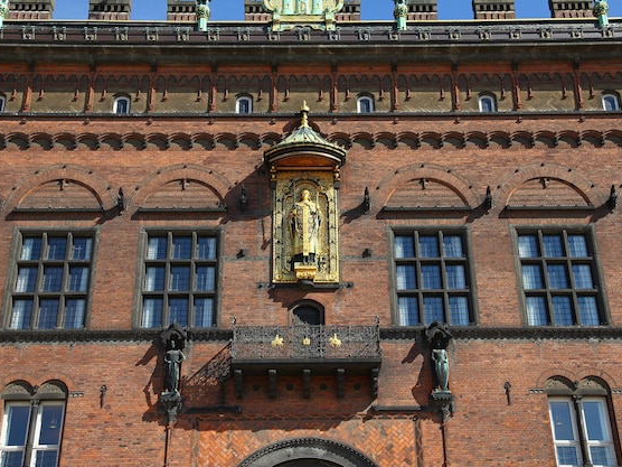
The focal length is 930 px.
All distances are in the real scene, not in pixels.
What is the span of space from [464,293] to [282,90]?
7917mm

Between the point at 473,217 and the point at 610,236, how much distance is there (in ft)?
11.7

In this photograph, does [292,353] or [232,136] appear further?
[232,136]

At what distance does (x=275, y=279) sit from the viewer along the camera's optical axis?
78.2ft

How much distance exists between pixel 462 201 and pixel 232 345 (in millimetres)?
7533

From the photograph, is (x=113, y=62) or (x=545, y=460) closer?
(x=545, y=460)

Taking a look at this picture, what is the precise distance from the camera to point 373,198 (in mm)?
25178

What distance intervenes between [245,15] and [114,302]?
1213 centimetres

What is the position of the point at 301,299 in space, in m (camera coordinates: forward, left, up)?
(23.69, 0.24, -1.67)

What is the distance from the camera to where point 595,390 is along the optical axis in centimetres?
2257

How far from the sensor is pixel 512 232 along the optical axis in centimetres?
2464

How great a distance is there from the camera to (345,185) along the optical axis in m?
25.4

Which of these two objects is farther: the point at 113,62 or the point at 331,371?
the point at 113,62

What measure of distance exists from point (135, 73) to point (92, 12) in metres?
5.45

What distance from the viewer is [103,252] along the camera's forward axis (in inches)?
957

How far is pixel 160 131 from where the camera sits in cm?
2601

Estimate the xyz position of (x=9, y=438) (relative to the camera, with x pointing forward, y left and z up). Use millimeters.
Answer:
(22026, 7132, -4843)

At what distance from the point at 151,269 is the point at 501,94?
36.3 feet

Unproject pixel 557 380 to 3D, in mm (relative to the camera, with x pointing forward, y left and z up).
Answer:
(22714, -5975, -3550)

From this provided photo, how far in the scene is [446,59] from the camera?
2678 cm

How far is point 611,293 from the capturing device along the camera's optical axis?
23.9 metres
